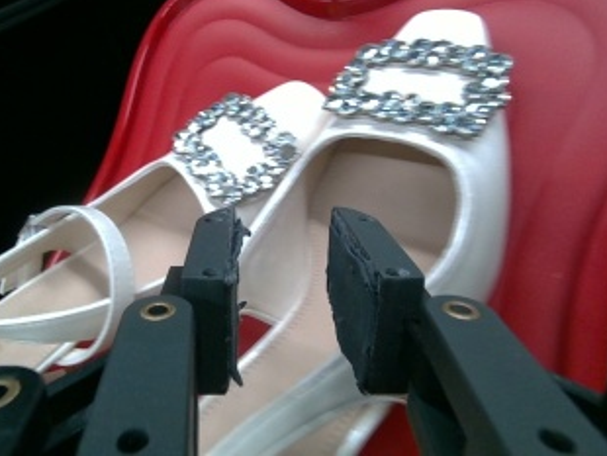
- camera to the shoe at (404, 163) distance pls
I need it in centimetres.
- 17.4 cm or so.
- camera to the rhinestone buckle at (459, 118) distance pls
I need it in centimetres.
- 13.8 cm or so.
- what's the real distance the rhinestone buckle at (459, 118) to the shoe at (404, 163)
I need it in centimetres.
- 3.8 cm or so.
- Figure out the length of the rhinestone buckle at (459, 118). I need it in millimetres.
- Maybe 58 mm.
